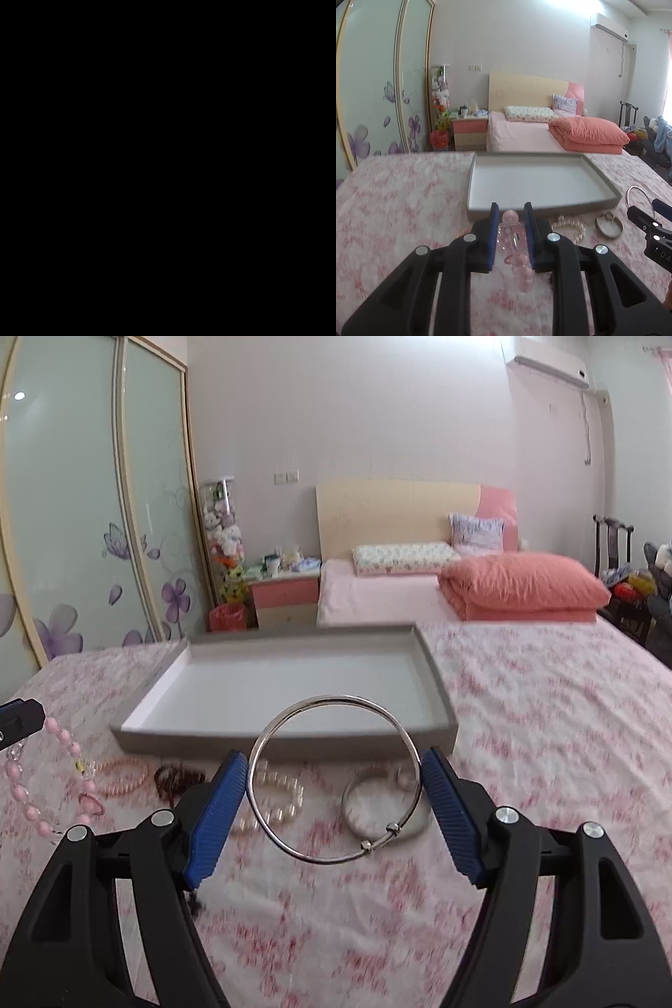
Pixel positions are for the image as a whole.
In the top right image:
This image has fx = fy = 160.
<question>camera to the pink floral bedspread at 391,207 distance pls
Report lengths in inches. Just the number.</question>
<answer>10.6</answer>
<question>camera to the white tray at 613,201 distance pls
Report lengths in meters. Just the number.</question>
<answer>0.277</answer>
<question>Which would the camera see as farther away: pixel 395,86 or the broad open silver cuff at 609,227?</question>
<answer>pixel 395,86</answer>
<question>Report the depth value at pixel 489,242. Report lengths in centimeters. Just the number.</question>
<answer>7.2</answer>
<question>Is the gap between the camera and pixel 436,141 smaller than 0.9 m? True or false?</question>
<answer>False.</answer>
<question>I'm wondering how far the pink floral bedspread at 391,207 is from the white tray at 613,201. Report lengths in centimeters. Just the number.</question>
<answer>47.6</answer>
